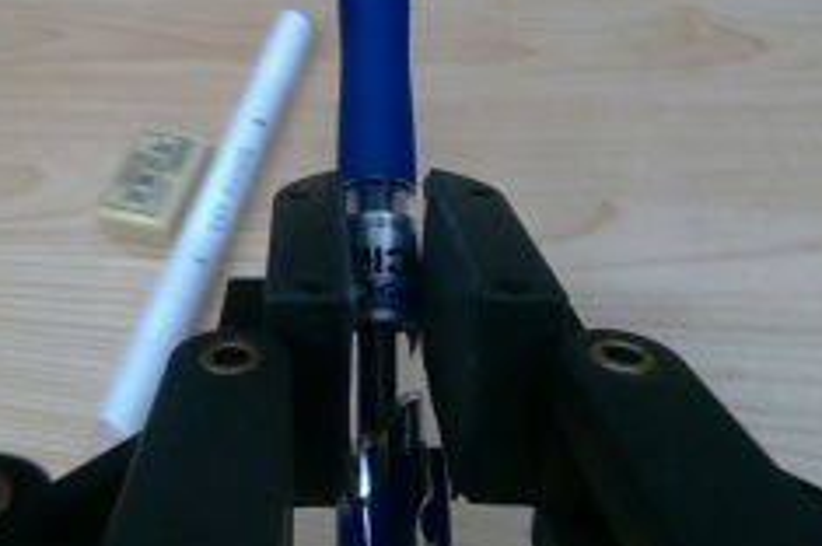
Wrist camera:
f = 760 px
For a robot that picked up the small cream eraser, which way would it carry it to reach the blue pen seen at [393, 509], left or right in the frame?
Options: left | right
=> right
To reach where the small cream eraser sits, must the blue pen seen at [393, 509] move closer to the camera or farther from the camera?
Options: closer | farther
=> farther
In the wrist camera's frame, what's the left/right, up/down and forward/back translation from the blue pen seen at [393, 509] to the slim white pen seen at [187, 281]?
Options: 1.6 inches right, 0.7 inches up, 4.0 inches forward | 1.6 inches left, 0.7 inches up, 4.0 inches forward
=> 1.6 inches left, 0.7 inches up, 4.0 inches forward
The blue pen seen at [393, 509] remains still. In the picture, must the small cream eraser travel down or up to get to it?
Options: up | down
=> down
